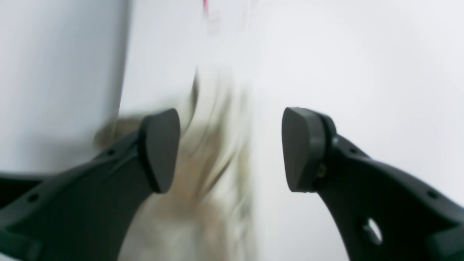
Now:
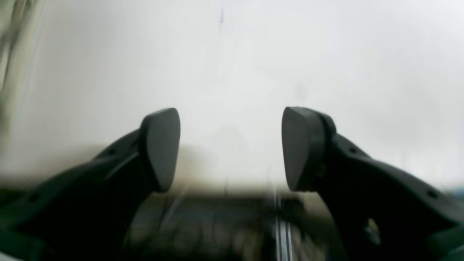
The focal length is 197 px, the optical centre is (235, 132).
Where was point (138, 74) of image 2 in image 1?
out of view
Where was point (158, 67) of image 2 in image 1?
out of view
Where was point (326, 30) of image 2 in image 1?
out of view
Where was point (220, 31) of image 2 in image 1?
out of view
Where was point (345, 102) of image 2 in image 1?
out of view
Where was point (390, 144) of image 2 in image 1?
out of view
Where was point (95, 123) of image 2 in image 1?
out of view
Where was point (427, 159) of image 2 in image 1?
out of view
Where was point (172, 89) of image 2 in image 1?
out of view
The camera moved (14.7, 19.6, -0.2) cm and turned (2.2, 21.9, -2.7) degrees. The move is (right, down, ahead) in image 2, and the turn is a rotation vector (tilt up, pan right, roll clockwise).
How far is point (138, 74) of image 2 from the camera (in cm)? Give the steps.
Match in image 1: out of view, so can't triangulate
Estimated depth ≈ 19.9 cm
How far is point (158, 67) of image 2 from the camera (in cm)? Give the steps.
Match in image 1: out of view, so can't triangulate
Estimated depth ≈ 20.1 cm
